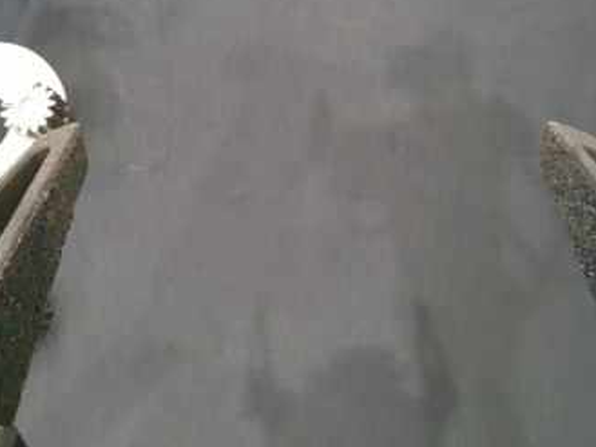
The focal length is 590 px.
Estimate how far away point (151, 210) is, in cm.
42.7
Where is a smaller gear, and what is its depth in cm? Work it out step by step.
Position in the image: (35, 114)
Edge pixels: (6, 126), (63, 97)
Size in pixels = √((63 - 6)² + (126 - 97)²) = 64 px
True size ≈ 4.6 cm
Distance from the camera = focal length · true size / size in pixels = 590 · 4.6 / 64 = 42.4 cm
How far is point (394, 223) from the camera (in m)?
0.40
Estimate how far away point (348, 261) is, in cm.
39.8
